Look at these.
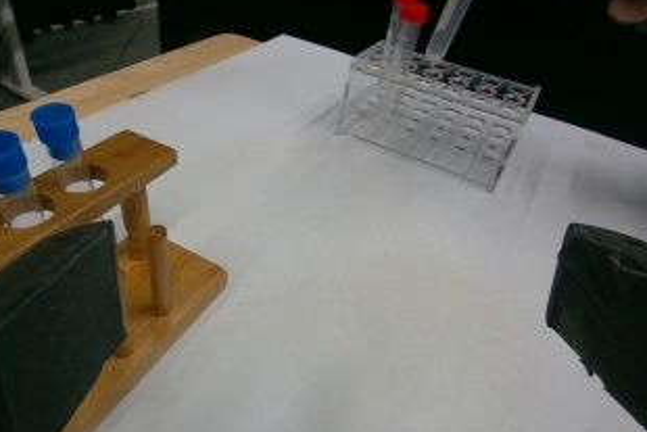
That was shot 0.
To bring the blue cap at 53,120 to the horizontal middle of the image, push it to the right.
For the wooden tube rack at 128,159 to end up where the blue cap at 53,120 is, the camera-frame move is 0.6 inches to the left, 0.4 inches up and 1.7 inches back.
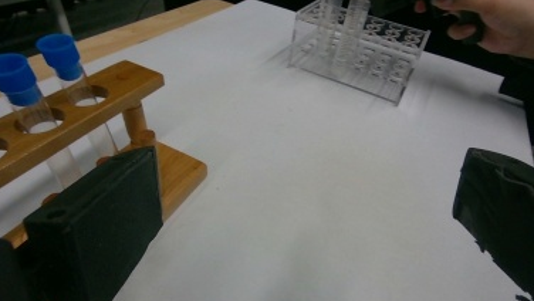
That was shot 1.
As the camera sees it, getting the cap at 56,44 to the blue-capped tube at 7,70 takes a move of 0.3 inches to the left, 0.7 inches down and 0.7 inches back.
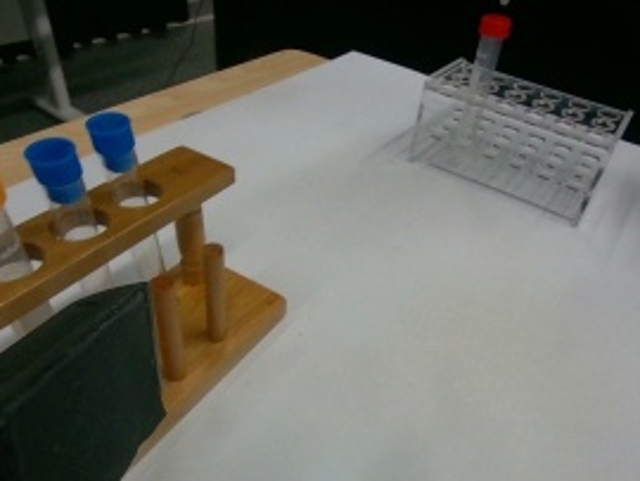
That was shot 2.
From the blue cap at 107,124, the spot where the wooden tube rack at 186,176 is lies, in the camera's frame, 0.6 inches to the right, 0.4 inches down and 1.7 inches forward.
